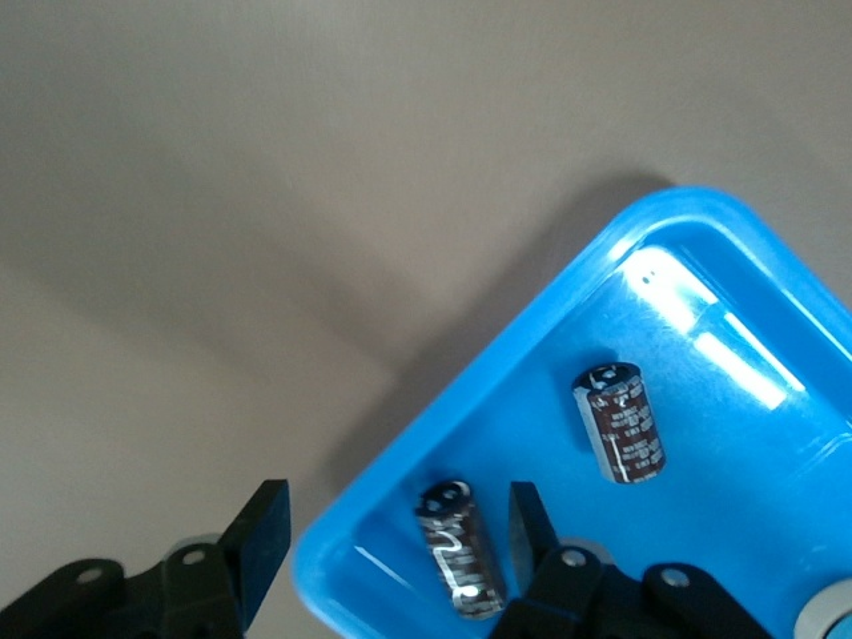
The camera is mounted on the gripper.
1. Quick check: is the dark cylindrical electrolytic capacitor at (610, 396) more than 0.012 m wide? Answer yes or no.
yes
2. Quick one: in the image, is the tray at (687, 292) down or up from the dark cylindrical electrolytic capacitor?
up
3. Should the dark cylindrical electrolytic capacitor be moved right or left so that it lands in the horizontal middle of the photo?
left
